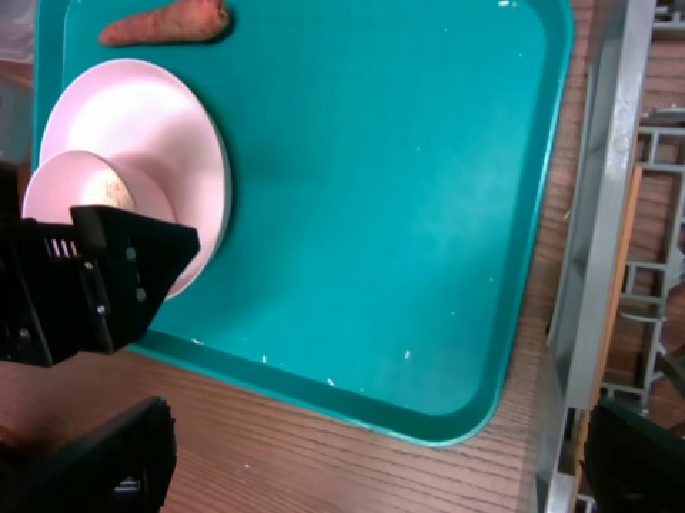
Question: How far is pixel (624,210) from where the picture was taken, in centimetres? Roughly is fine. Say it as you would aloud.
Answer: seventeen centimetres

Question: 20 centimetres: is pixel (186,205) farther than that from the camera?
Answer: yes

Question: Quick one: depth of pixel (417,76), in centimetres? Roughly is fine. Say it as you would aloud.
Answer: twenty-nine centimetres

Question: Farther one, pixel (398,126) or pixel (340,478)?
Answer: pixel (340,478)

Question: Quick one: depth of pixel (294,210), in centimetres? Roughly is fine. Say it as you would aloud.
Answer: thirty-three centimetres

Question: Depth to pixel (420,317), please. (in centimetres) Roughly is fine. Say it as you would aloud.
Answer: thirty-one centimetres

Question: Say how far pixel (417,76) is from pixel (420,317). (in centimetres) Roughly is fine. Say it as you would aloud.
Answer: sixteen centimetres

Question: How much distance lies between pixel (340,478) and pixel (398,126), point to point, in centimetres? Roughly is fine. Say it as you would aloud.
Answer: twenty-six centimetres

